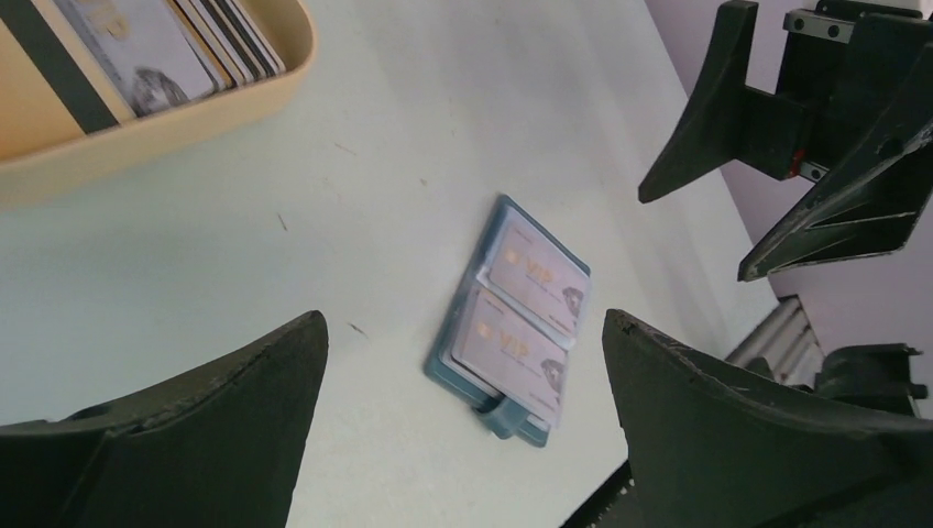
the pale credit card at (536, 274) axial distance ahead of gripper (metres): 0.134
the card holder at (63, 149) axial distance ahead of gripper (metres): 0.061
lateral correction for the card holder at (63, 149) (metres): left: 0.147
hand lateral shift for the pale credit card at (536, 274) (metres): right: 0.051
